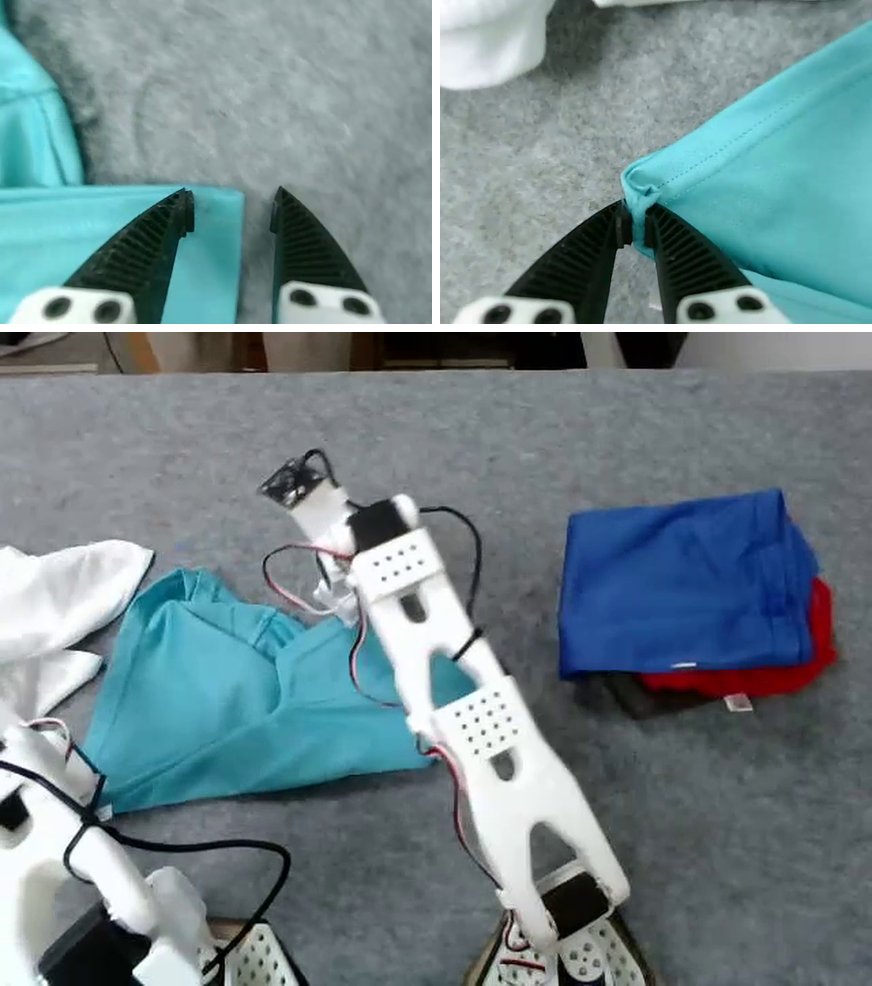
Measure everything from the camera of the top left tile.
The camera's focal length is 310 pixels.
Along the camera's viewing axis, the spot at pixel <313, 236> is 102 mm out.
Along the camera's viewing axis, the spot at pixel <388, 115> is 127 mm out.
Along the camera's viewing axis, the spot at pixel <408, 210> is 136 mm out.
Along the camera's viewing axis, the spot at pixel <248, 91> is 130 mm out.
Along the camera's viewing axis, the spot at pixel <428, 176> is 132 mm out.
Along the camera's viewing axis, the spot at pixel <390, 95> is 125 mm out.
